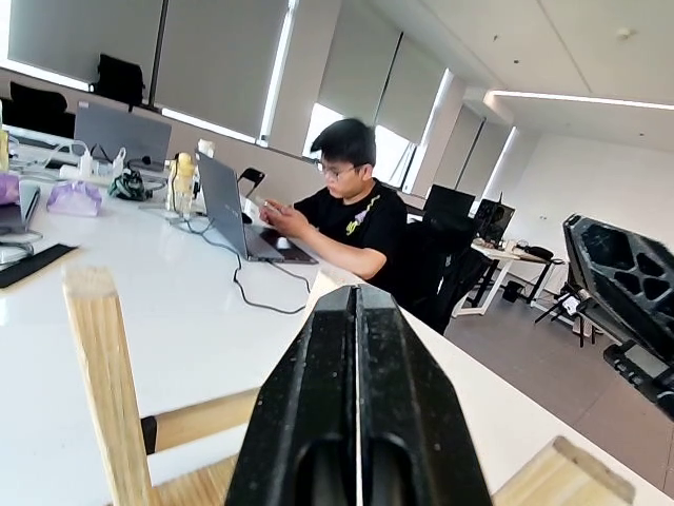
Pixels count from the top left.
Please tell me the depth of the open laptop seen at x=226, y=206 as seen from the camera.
83.9 cm
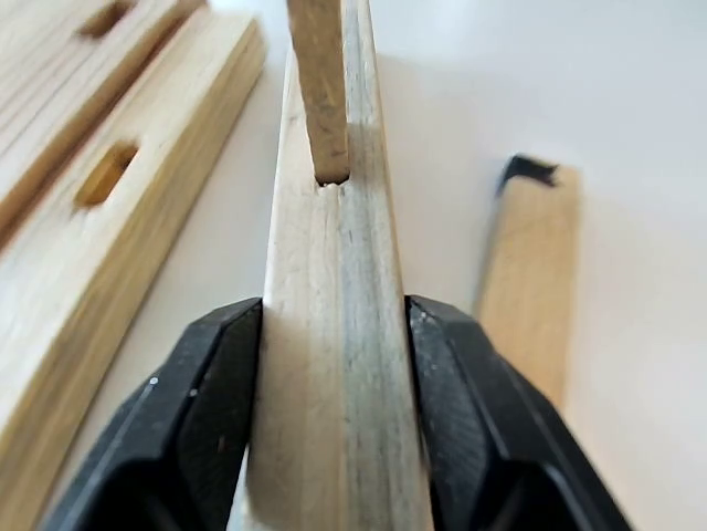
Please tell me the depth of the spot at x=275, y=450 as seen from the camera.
7.5 cm
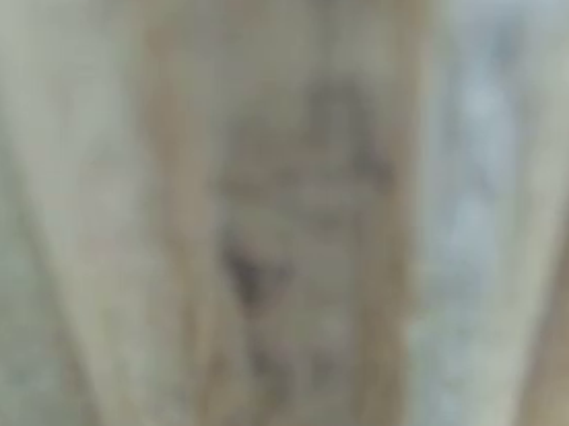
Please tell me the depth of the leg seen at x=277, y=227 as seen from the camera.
4.1 cm
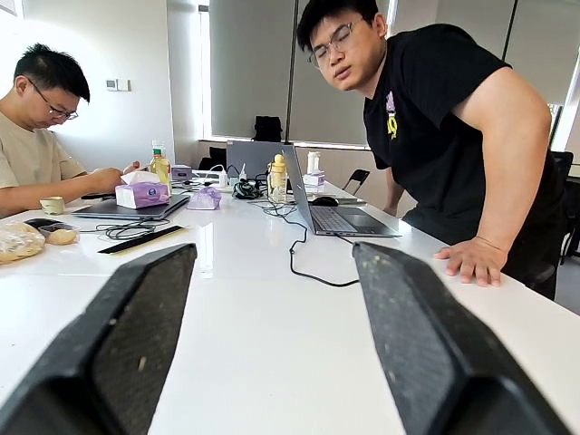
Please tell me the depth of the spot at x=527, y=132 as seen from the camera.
47.5 cm
